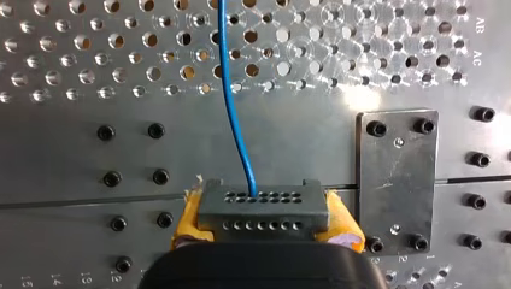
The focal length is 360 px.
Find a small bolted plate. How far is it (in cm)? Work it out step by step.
Pixel: (397, 154)
Opposite edges: (397, 111), (397, 253)
Apparent size = 253 - 111 = 142 px
Actual size ≈ 9.9 cm
Distance = focal length · actual size / apparent size = 360 · 9.9 / 142 = 25.1 cm
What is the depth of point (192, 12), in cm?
21.6
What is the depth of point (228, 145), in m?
0.23
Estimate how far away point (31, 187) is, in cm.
23.3
